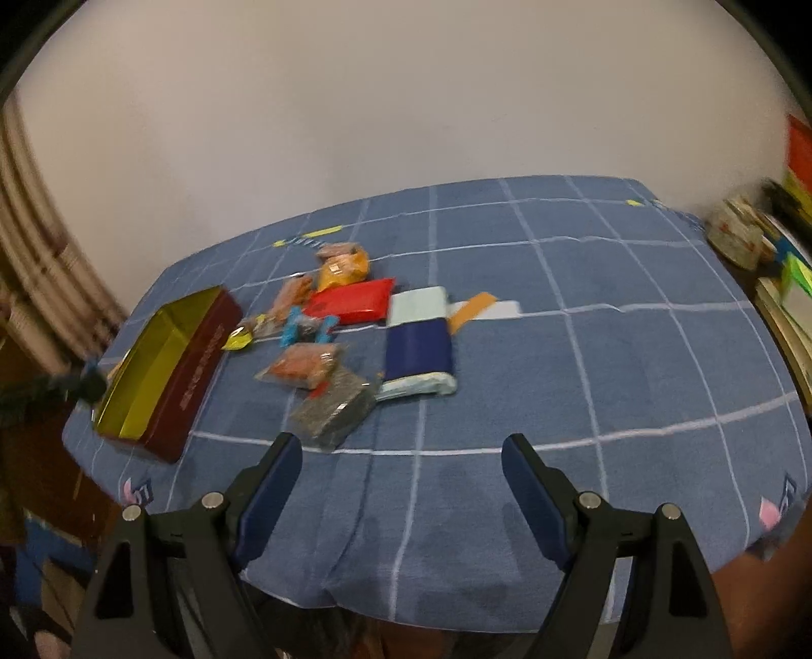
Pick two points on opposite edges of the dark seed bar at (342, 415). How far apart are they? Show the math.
Actual size ≈ 3.8 cm
Edge pixels: (320, 393), (355, 428)
Apparent size = √((355 - 320)² + (428 - 393)²) = 49 px
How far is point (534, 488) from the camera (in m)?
0.078
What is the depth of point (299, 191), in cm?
57.5
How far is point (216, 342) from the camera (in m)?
0.341
